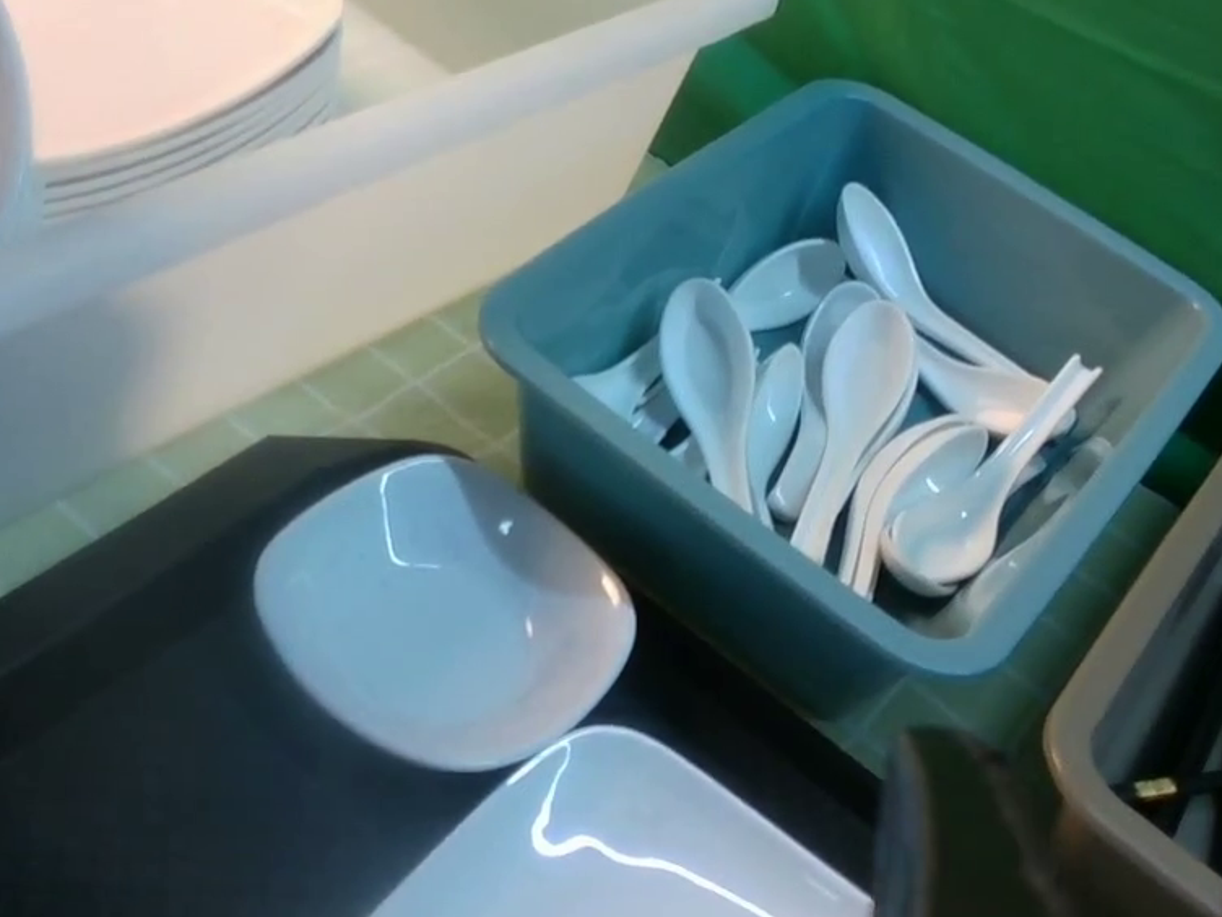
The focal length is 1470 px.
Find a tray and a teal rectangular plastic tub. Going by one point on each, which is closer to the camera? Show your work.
Tray: pixel (99, 830), depth: about 46.1 cm
Teal rectangular plastic tub: pixel (1032, 272), depth: about 65.6 cm
Comparison: 46.1 < 65.6
Answer: tray
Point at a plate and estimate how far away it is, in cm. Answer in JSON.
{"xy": [613, 890], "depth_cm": 47.4}
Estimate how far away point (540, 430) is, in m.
0.54
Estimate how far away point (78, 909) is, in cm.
44.2
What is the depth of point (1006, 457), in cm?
59.5
